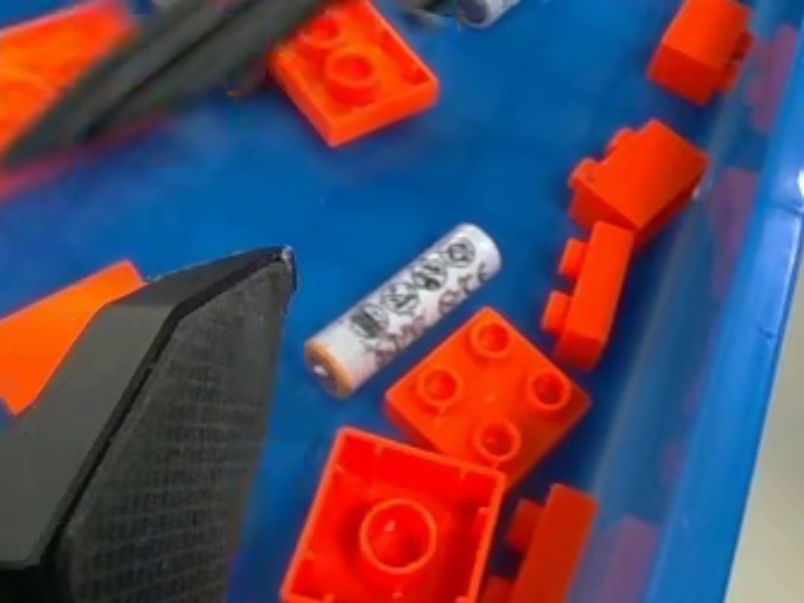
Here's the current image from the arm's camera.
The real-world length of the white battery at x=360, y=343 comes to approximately 5cm.
